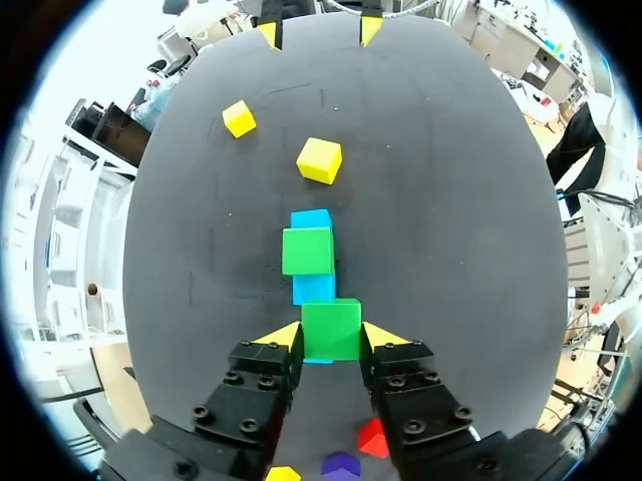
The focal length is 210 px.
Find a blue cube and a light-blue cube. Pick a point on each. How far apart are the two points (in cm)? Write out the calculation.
Blue cube: pixel (315, 286), depth ≈ 15.6 cm
Light-blue cube: pixel (304, 219), depth ≈ 16.3 cm
Difference across the image ≈ 5.1 cm
Depth difference = 16.3 - 15.6 = 0.7 cm
Total distance = √(difference across the image² + depth difference²) = √(5.1² + 0.7²) = 5.1 cm
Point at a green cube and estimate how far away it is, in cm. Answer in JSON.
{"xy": [331, 323], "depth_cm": 10.9}
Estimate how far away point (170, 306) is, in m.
0.197
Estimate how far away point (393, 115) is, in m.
0.206
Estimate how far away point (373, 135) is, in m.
0.204
